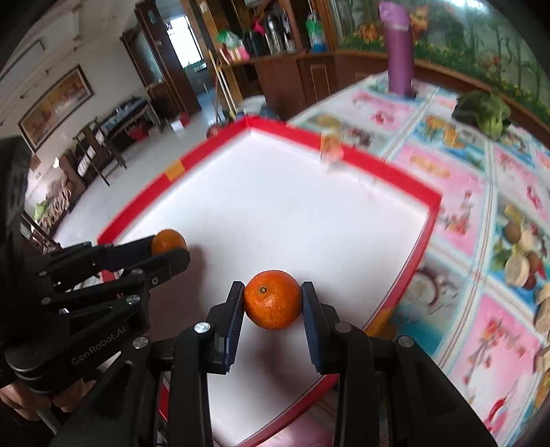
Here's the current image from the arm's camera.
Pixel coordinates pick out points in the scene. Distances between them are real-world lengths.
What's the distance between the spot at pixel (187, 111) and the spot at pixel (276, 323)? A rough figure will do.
3697 mm or so.

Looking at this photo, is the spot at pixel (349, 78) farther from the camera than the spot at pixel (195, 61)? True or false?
false

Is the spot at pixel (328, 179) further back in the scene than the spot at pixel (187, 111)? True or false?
false

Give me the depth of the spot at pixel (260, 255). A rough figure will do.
I'd estimate 161 mm.

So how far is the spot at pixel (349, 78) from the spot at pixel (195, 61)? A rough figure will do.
Roughly 4321 mm.

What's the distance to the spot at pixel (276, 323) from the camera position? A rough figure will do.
It's about 101 mm away.

